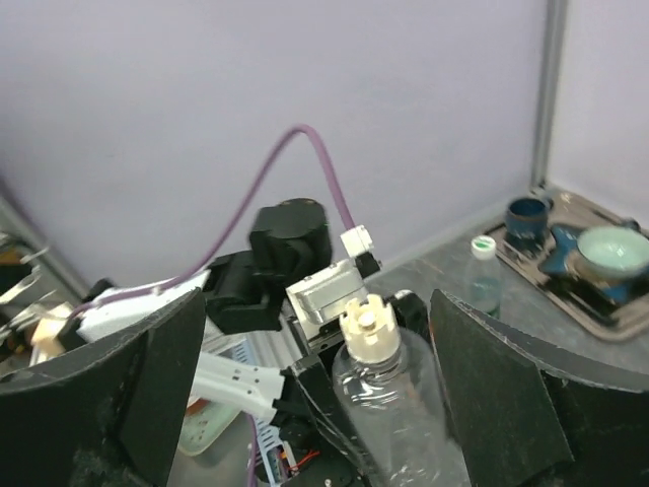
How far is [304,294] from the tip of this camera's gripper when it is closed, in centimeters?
10.7

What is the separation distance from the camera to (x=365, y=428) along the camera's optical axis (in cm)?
24.8

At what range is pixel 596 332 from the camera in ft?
2.12

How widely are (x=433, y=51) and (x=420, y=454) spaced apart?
2.249 ft

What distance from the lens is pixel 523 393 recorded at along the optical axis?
0.267ft

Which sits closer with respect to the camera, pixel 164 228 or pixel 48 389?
pixel 48 389

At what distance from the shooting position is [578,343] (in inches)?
25.77

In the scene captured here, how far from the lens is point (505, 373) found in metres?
0.09

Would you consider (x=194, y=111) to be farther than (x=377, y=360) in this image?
Yes

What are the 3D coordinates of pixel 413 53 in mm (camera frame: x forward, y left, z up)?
(708, -163, 343)

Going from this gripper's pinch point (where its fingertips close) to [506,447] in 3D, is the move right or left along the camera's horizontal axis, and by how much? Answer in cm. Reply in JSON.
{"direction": "right", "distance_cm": 4.4}

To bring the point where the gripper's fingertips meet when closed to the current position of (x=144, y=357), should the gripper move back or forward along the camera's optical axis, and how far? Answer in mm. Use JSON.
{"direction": "back", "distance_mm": 52}

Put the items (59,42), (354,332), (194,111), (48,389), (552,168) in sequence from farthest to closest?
(552,168) > (194,111) > (59,42) > (354,332) > (48,389)

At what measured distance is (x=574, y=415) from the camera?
65 millimetres

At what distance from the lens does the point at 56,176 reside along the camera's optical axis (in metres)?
0.59

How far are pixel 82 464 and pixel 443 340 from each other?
4.14 inches

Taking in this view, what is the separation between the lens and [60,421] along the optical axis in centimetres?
6.6

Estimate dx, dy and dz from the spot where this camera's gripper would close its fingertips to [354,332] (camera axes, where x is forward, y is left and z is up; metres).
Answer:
(0.076, -0.020, -0.029)

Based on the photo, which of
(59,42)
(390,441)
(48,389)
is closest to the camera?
(48,389)

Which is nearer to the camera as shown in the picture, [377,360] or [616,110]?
[377,360]

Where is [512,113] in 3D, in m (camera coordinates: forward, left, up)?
(0.871, -0.420, 0.290)

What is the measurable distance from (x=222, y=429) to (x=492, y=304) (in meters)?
0.49

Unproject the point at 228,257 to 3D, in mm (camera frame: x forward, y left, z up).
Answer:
(430, 102, -14)

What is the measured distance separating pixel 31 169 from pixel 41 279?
0.589ft

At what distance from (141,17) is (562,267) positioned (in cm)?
80.1

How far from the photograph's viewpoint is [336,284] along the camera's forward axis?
25.7cm

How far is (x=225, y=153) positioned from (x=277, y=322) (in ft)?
1.26
